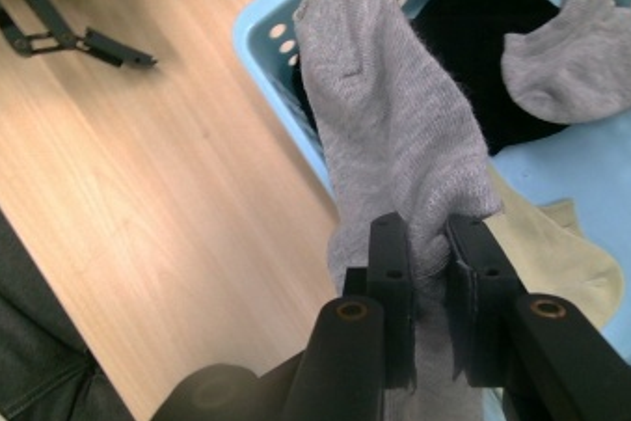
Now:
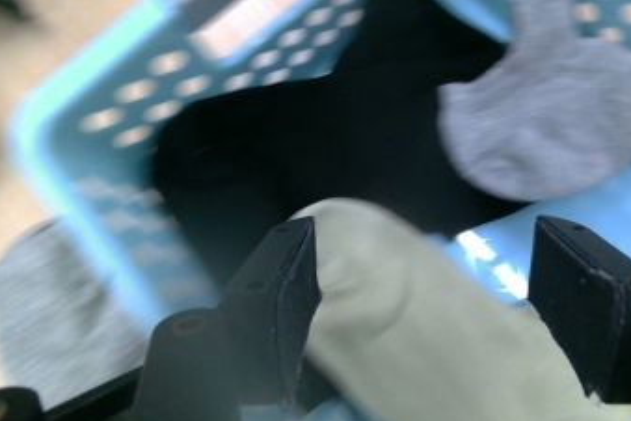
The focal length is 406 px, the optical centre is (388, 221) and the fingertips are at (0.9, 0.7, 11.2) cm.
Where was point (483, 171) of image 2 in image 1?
[528, 99]
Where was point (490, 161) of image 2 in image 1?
[533, 92]
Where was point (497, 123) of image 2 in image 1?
[542, 65]
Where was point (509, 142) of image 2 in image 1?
[548, 79]
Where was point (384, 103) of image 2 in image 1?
[461, 43]
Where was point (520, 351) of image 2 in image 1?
[535, 237]
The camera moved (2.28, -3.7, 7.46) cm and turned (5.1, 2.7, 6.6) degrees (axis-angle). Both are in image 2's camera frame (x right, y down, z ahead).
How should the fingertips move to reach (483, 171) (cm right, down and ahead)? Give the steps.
In image 1: (528, 99)
Lens distortion: small
Corrected for the turn = (528, 99) rotated by (-5.1, -2.7, -6.6) degrees = (492, 125)
Disparity in y = 125 - 171 = -46 px
Pixels from centre = 125 - 221 = -96 px
Depth = (focal length * move down - pixels from centre * move ahead) / disparity = (406 * (-3.7) - (-96) * 7.46) / (-46) = (-1502.2 - (-716.16)) / (-46) = -786.04 / (-46) = 17.1 cm
Right of the camera = (x - centre x) * depth / focal length = (483 - 388) * 17.1 / 406 = 4.0 cm
Down from the camera = (y - centre y) * depth / focal length = (171 - 221) * 17.1 / 406 = -2.1 cm
Offset = (right, down, depth) - fingertips = (4.0, -2.1, 17.1) - (0.9, 0.7, 11.2) = (3.1, -2.8, 5.9) cm
Is that point where the fingertips would close? no
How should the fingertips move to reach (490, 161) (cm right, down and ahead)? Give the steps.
In image 1: (533, 92)
Lens distortion: small
Corrected for the turn = (533, 92) rotated by (-5.1, -2.7, -6.6) degrees = (495, 118)
Disparity in y = 118 - 161 = -43 px
Pixels from centre = 118 - 221 = -103 px
Depth = (focal length * move down - pixels from centre * move ahead) / disparity = (406 * (-3.7) - (-103) * 7.46) / (-43) = (-1502.2 - (-768.38)) / (-43) = -733.82 / (-43) = 17.1 cm
Right of the camera = (x - centre x) * depth / focal length = (490 - 388) * 17.1 / 406 = 4.3 cm
Down from the camera = (y - centre y) * depth / focal length = (161 - 221) * 17.1 / 406 = -2.5 cm
Offset = (right, down, depth) - fingertips = (4.3, -2.5, 17.1) - (0.9, 0.7, 11.2) = (3.4, -3.2, 5.9) cm
Is that point where the fingertips would close? no
